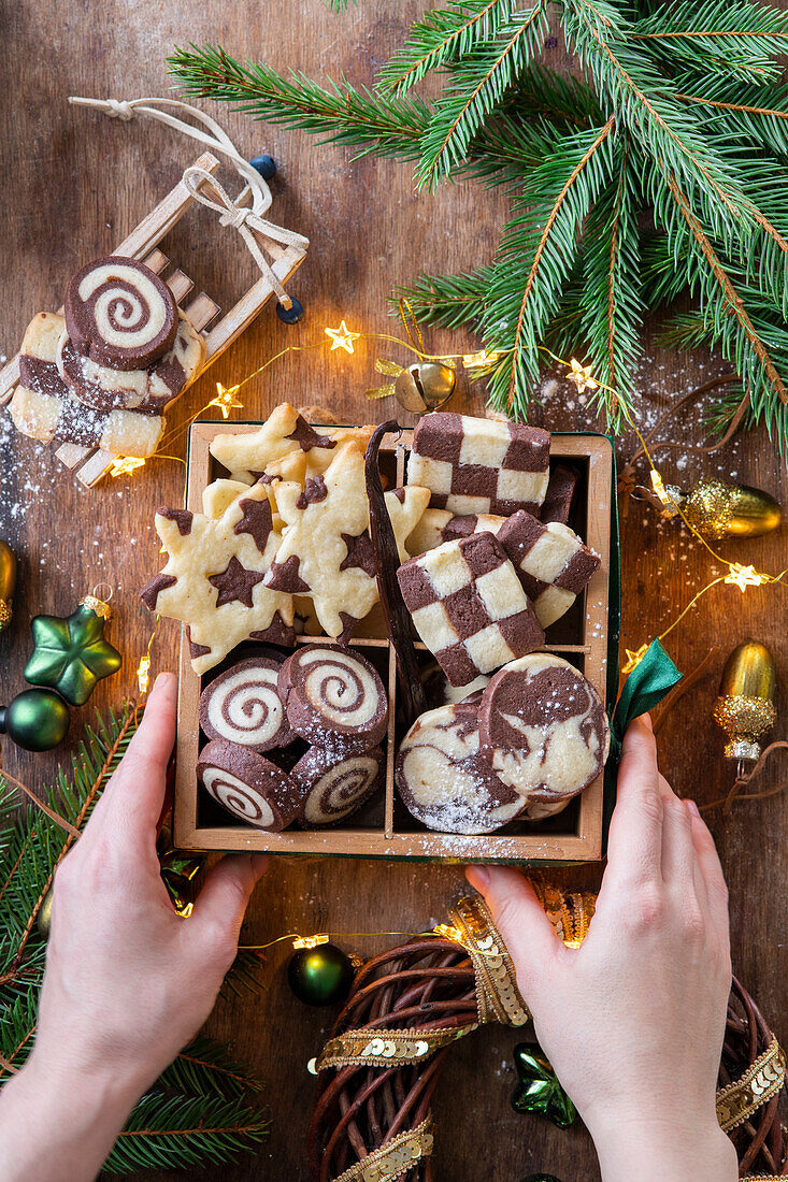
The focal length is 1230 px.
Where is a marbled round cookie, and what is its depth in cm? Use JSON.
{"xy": [543, 731], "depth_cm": 53.6}
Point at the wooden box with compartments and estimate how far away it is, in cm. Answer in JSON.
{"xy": [373, 642], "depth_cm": 56.2}
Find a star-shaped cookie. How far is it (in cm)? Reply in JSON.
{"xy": [337, 539], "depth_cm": 54.5}
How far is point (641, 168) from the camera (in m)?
0.571
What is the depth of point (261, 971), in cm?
63.4
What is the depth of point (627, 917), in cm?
52.3
